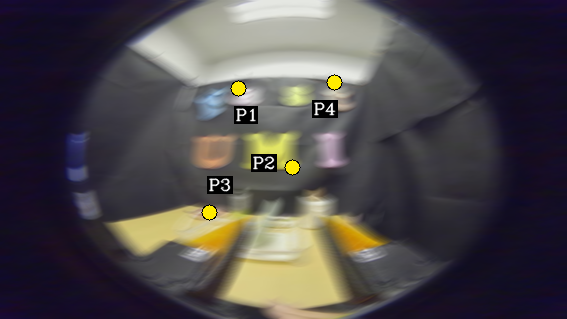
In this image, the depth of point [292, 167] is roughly 1.04 meters.
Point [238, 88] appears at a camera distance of 1.10 meters.
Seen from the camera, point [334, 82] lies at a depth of 1.14 meters.
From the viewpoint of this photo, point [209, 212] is 0.72 meters away.
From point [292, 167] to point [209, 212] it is 0.67 meters.
